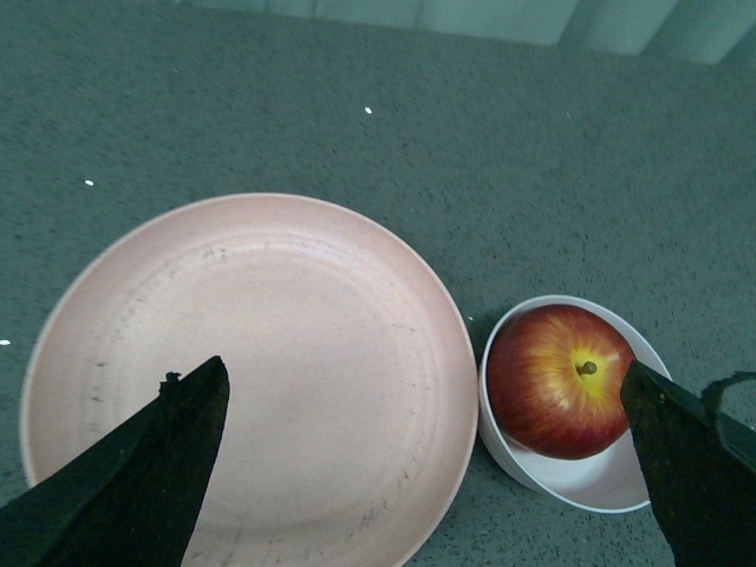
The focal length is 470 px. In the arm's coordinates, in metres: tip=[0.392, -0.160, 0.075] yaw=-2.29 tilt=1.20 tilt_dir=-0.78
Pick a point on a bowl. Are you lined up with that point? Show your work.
Bowl: pixel (555, 477)
Going straight down, the gripper lands at: (334, 536)
Offset right in the image ≈ 0.124 m
Offset up in the image ≈ 0.035 m
Image right, in the arm's axes = (cos(yaw), sin(yaw)) = (cos(-2.29), sin(-2.29)) = (-0.659, -0.752)
Image up, in the arm's axes = (-sin(yaw), cos(yaw)) = (0.752, -0.659)
Move = offset right · image right + offset up · image up = 0.124 · (-0.659, -0.752) + 0.035 · (0.752, -0.659) = (-0.055, -0.116) m
Target = tip + move = (0.392, -0.160) + (-0.055, -0.116) = (0.337, -0.276) m
Length of the move = √((-0.055)² + (-0.116)²) = 0.128 m
Lined up (within 0.02 m)? 0.128 ≥ 0.02, so no
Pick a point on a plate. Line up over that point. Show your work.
Plate: pixel (337, 331)
Going straight down, the gripper lands at: (334, 536)
Offset right in the image ≈ -0.008 m
Offset up in the image ≈ 0.110 m
Image right, in the arm's axes = (cos(yaw), sin(yaw)) = (cos(-2.29), sin(-2.29)) = (-0.659, -0.752)
Image up, in the arm's axes = (-sin(yaw), cos(yaw)) = (0.752, -0.659)
Move = offset right · image right + offset up · image up = -0.008 · (-0.659, -0.752) + 0.110 · (0.752, -0.659) = (0.088, -0.066) m
Target = tip + move = (0.392, -0.160) + (0.088, -0.066) = (0.480, -0.226) m
Length of the move = √(0.088² + (-0.066)²) = 0.110 m
Lined up already (within 0.02 m)? 0.110 ≥ 0.02, so no
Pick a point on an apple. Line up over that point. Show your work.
Apple: pixel (558, 365)
Going straight down, the gripper lands at: (334, 536)
Offset right in the image ≈ 0.098 m
Offset up in the image ≈ 0.067 m
Image right, in the arm's axes = (cos(yaw), sin(yaw)) = (cos(-2.29), sin(-2.29)) = (-0.659, -0.752)
Image up, in the arm's axes = (-sin(yaw), cos(yaw)) = (0.752, -0.659)
Move = offset right · image right + offset up · image up = 0.098 · (-0.659, -0.752) + 0.067 · (0.752, -0.659) = (-0.014, -0.118) m
Target = tip + move = (0.392, -0.160) + (-0.014, -0.118) = (0.378, -0.278) m
Length of the move = √((-0.014)² + (-0.118)²) = 0.119 m
Lined up already (within 0.02 m)? 0.119 ≥ 0.02, so no
